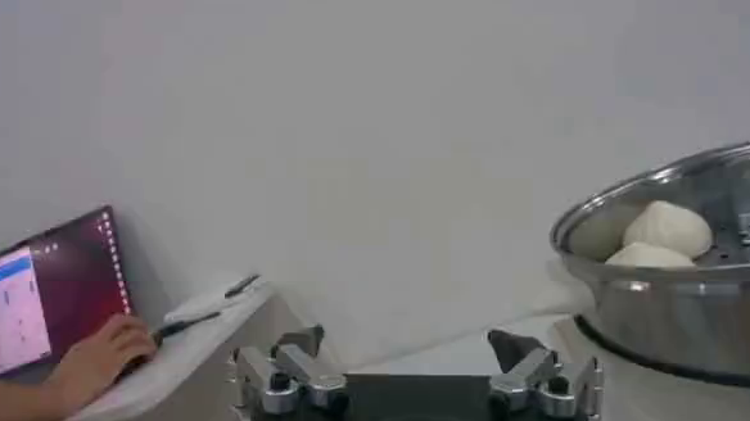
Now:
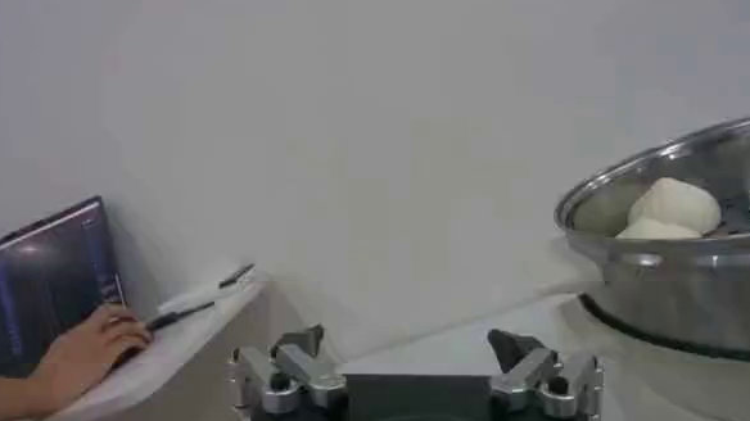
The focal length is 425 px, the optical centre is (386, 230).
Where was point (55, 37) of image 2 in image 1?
[71, 52]
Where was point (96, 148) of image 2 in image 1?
[107, 159]
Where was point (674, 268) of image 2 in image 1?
[663, 295]
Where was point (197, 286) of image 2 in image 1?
[203, 296]
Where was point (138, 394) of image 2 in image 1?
[146, 403]
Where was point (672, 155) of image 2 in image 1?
[665, 179]
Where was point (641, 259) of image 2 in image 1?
[631, 285]
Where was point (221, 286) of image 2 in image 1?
[227, 296]
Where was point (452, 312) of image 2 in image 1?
[453, 325]
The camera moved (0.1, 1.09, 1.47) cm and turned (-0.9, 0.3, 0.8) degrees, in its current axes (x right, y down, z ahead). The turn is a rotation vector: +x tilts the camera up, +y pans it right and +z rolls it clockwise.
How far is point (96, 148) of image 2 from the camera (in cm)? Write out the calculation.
Match in image 1: (107, 159)
Lens distortion: small
With the camera's turn undone = (107, 159) rotated by (0.9, -0.3, -0.8) degrees = (102, 156)
Parallax in y = 156 - 148 = 8 px, too small to triangulate
Estimated depth ≈ 77.2 cm
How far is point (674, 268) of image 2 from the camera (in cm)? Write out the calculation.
Match in image 1: (663, 295)
Lens distortion: small
With the camera's turn undone = (663, 295) rotated by (0.9, -0.3, -0.8) degrees = (660, 284)
Parallax in y = 284 - 268 = 16 px
Pixels from centre = 284 - 230 = 54 px
Depth = (focal length · move down - pixels from centre · move ahead) / parallax = (425 · 1.09 - 54 · 1.47) / 16 = (463.25 - 79.38) / 16 = 383.87 / 16 = 24.0 cm
